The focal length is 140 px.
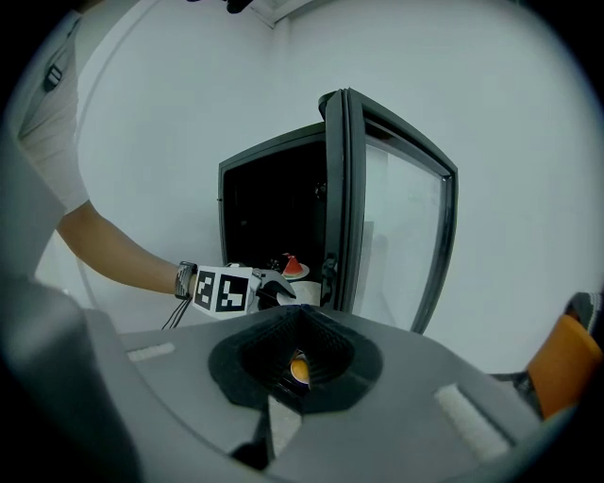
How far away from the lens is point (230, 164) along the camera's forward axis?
341mm

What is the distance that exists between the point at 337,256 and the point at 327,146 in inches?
5.00

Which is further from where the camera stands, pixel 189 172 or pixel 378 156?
pixel 189 172

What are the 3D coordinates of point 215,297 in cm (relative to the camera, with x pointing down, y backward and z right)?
(8.2, -17.1, -12.1)

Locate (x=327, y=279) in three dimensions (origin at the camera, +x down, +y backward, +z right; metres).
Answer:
(0.051, -0.170, 0.029)

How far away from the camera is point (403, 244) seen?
0.247 meters

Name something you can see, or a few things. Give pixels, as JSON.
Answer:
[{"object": "black cabinet", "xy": [269, 203]}]

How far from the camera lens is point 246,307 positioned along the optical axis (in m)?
0.206

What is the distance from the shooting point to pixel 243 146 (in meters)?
0.674

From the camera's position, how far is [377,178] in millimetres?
186

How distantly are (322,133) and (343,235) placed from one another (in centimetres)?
16.7

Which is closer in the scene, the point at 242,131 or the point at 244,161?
the point at 244,161

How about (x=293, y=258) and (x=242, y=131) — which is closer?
(x=293, y=258)

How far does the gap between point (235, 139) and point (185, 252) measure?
0.628 m

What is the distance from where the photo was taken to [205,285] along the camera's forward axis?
0.182 meters

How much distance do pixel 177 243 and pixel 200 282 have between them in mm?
513

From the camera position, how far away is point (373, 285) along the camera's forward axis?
0.757 feet

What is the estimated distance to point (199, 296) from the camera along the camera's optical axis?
0.181m
